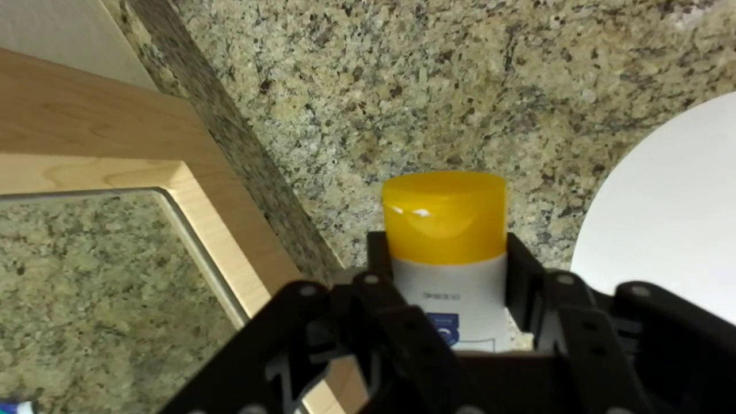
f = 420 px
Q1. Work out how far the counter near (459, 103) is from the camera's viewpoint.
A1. About 34.2 centimeters

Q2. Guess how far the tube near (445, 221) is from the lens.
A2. About 13.7 centimeters

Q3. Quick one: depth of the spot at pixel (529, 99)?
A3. About 33.2 centimeters

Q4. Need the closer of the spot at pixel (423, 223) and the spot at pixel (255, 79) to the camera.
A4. The spot at pixel (423, 223)

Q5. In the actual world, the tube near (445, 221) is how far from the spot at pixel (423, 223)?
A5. About 0.7 centimeters

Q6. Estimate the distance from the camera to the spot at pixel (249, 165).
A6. About 32.6 centimeters

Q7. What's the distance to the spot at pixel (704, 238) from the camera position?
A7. About 31.7 centimeters

